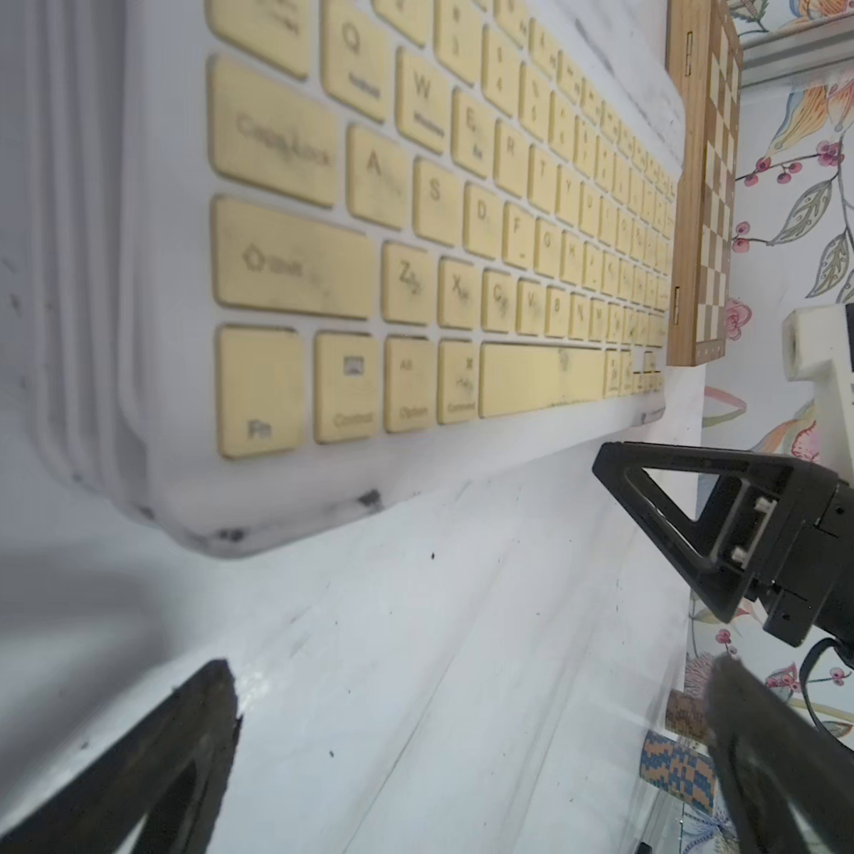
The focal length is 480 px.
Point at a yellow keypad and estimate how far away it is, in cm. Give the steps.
Position in the image: (263, 375)
Edges: (261, 329), (261, 453)
Apparent span = 453 - 329 = 124 px
True span ≈ 1.8 cm
Distance from the camera = focal length × true span / apparent span = 480 × 1.8 / 124 = 7.0 cm
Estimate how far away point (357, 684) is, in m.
0.14
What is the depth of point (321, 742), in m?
0.13
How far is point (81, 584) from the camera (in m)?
0.09
